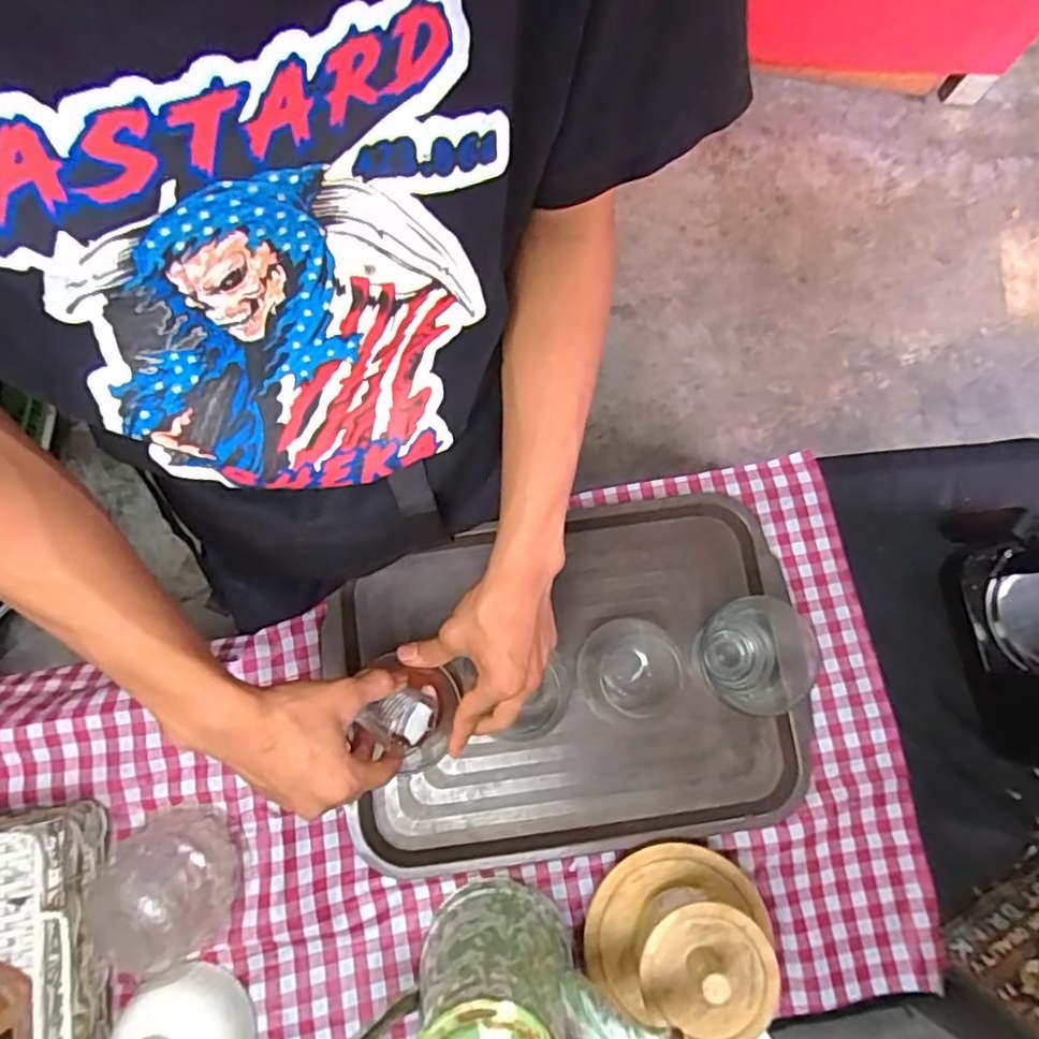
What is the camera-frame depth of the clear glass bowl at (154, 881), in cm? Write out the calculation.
Edge pixels: (162, 811), (162, 972)
Real size across the view ~ 12.8 cm
Apparent size = 972 - 811 = 161 px
Focal length ~ 680 px
Distance = focal length * real size / apparent size = 680 * 12.8 / 161 = 54.1 cm
